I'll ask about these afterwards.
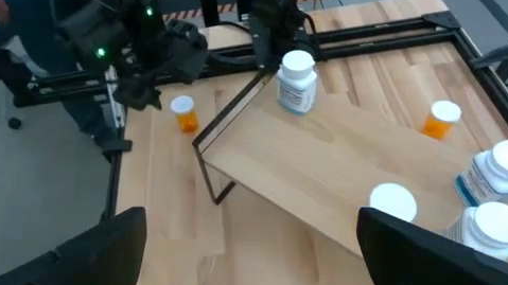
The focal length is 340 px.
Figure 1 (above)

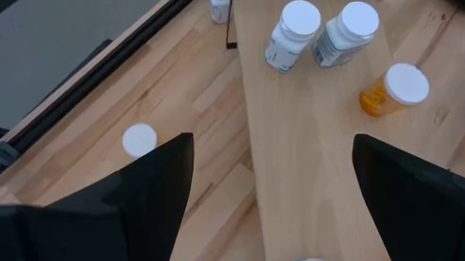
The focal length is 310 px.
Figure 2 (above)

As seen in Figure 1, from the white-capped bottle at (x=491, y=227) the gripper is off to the left.
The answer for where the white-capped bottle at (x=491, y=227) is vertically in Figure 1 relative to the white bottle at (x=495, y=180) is down.
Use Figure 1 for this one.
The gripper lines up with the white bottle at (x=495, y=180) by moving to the right.
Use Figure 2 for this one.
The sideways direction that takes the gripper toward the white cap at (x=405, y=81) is right.
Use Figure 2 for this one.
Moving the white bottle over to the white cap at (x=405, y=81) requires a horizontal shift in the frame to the right.
